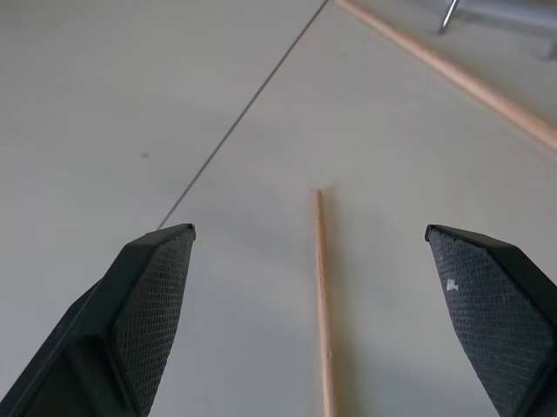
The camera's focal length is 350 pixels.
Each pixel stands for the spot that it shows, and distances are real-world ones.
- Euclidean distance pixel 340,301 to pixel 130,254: 97 millimeters.
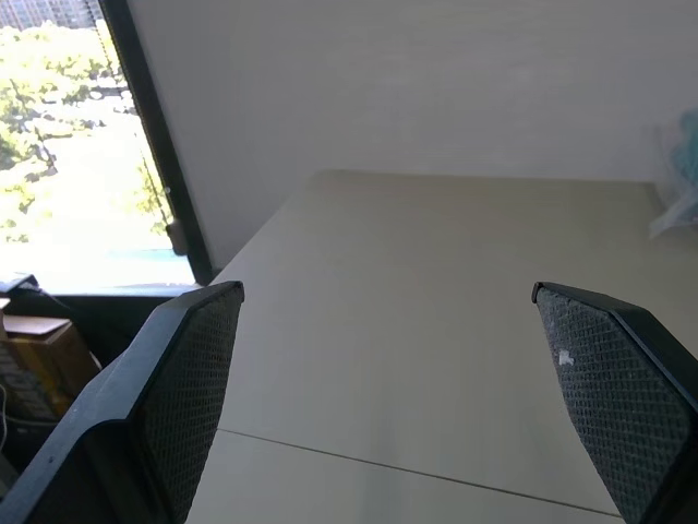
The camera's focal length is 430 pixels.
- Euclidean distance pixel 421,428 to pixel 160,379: 217 millimeters.
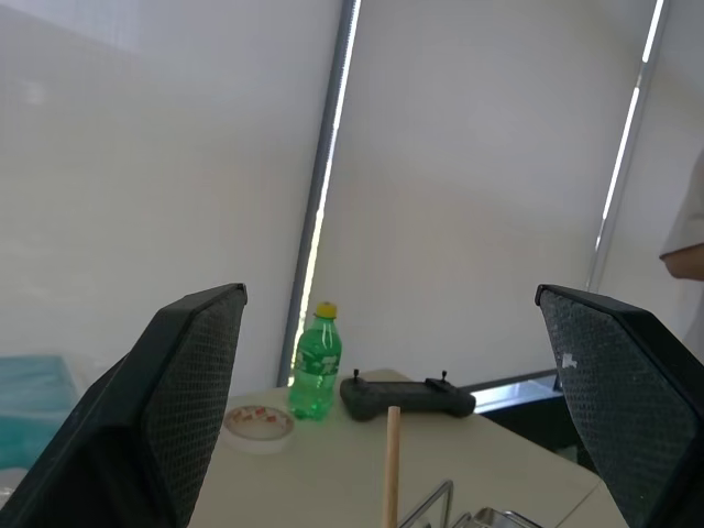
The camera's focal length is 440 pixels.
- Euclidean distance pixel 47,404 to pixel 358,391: 407 millimeters.
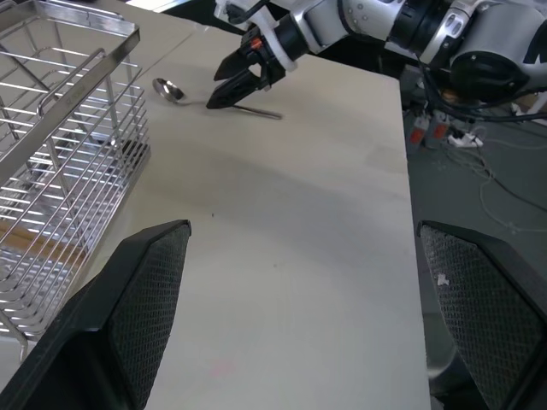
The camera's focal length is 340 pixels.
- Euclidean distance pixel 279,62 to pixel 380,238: 222 millimeters.
